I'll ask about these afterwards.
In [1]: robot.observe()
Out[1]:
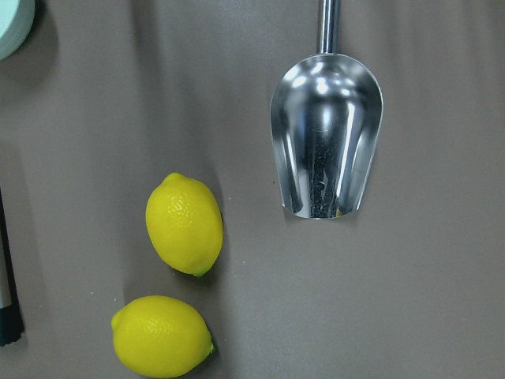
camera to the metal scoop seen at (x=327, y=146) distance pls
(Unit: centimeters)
32.6
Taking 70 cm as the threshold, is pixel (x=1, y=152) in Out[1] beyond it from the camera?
No.
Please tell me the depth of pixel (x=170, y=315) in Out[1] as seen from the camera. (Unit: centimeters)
31.2
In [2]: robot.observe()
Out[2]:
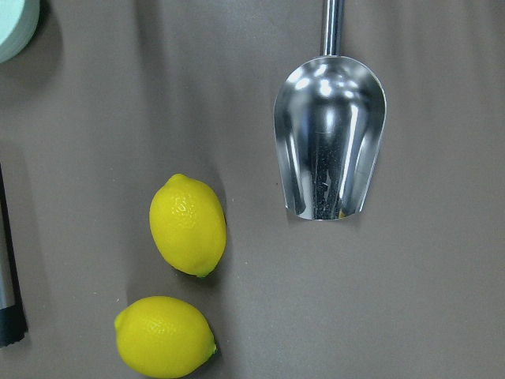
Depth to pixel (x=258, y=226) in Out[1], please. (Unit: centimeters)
35.7
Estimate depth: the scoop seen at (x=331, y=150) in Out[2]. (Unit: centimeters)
32.7
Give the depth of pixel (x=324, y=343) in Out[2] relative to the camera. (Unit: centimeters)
35.5
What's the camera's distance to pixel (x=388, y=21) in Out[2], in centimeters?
35.0
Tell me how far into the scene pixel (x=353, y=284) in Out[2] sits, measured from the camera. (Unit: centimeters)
35.4
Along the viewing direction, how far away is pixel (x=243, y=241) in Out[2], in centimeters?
35.9
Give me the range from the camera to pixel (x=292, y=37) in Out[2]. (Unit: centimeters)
35.5
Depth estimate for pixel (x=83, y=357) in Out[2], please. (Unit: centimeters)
36.8
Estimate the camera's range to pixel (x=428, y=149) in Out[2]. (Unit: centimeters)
34.9
